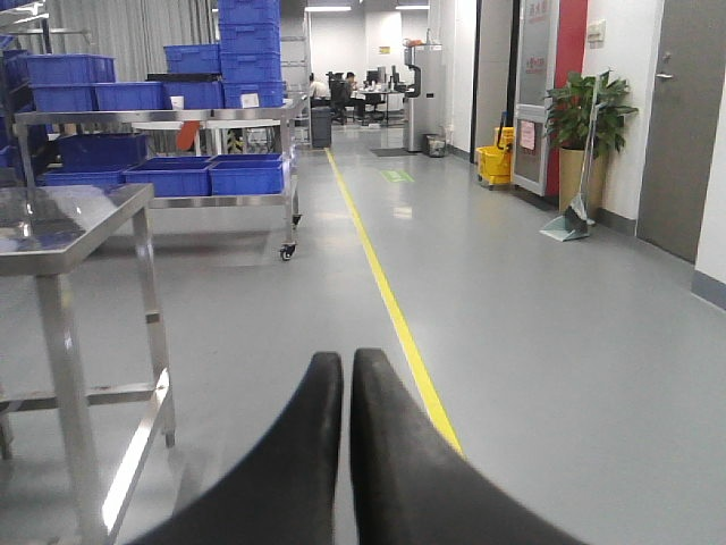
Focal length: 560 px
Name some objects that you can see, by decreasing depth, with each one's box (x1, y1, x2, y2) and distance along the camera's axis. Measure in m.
1. green potted plant: [547, 72, 638, 217], 3.724 m
2. gray dustpan: [540, 76, 603, 242], 3.667 m
3. blue plastic crate: [58, 134, 147, 167], 3.423 m
4. blue plastic crate: [223, 82, 285, 109], 3.203 m
5. blue plastic crate: [209, 160, 284, 195], 3.201 m
6. blue plastic crate: [164, 44, 220, 74], 3.191 m
7. blue plastic crate: [125, 158, 210, 198], 3.184 m
8. blue plastic crate: [39, 165, 128, 186], 3.182 m
9. blue plastic crate: [163, 82, 223, 109], 3.162 m
10. blue plastic crate: [220, 53, 282, 83], 3.148 m
11. blue plastic crate: [32, 84, 98, 112], 3.119 m
12. blue plastic crate: [219, 24, 281, 53], 3.103 m
13. blue plastic crate: [27, 53, 116, 85], 3.095 m
14. blue plastic crate: [95, 82, 169, 111], 3.093 m

